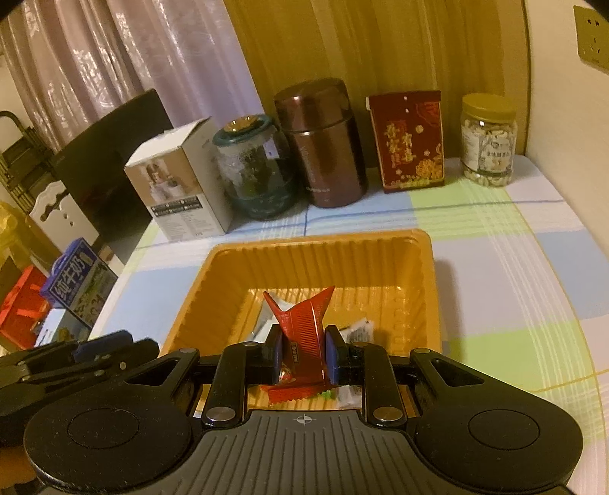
Quick one: depth of the crinkly red wrapper near (305, 320)? 5.4 inches.
distance from the thin ribbed orange tray near (381, 263) to the bench near (533, 267)? 8.2 inches.
Please report the distance between the lens and the spot at pixel (423, 250). 10.5 inches.
